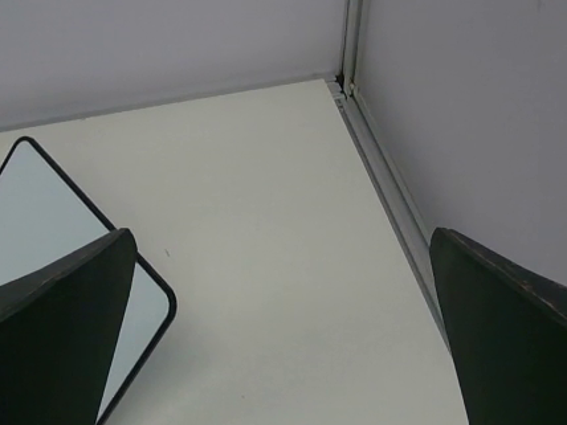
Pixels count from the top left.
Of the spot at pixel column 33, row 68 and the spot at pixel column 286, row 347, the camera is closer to the spot at pixel column 286, row 347.
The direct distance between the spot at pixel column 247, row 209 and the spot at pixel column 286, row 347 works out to 200 millimeters.
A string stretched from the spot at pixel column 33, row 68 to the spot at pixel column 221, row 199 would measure 365 millimeters.
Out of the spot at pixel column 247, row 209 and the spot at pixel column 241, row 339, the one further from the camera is the spot at pixel column 247, row 209.
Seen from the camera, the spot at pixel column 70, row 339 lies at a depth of 108 millimeters.
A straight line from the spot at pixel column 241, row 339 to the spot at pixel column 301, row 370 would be 75 millimeters long.
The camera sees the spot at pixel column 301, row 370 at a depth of 566 millimeters.
